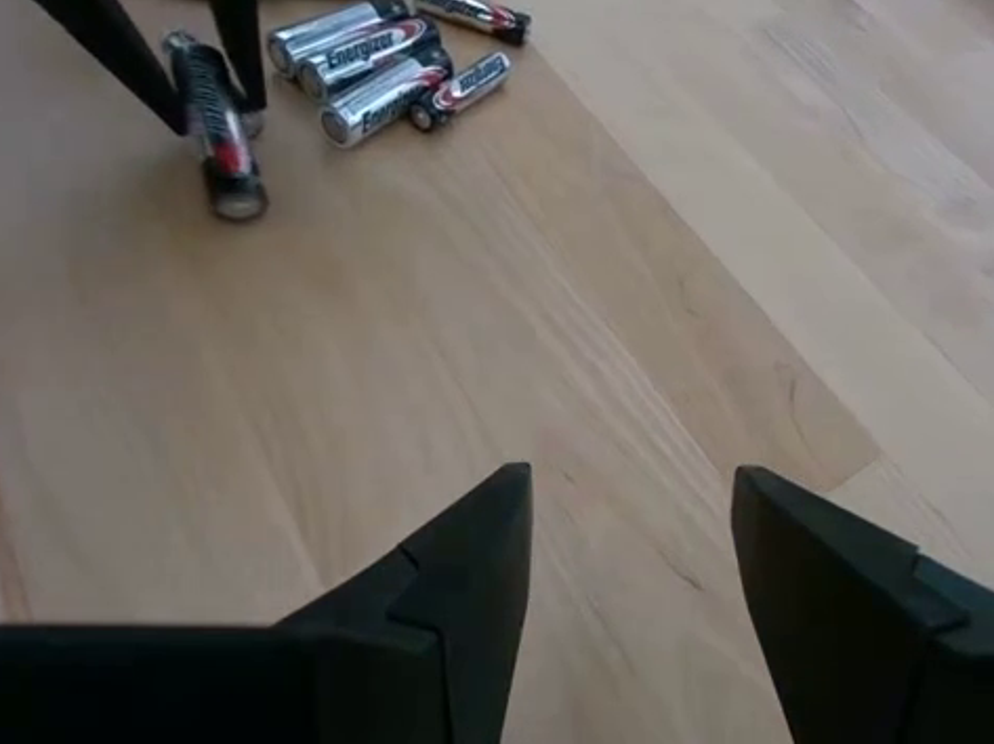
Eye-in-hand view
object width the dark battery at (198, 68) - 14 mm.
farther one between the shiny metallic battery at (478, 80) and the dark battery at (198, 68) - The shiny metallic battery.
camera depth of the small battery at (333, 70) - 209 mm.
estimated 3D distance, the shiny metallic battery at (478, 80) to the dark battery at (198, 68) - 83 mm.
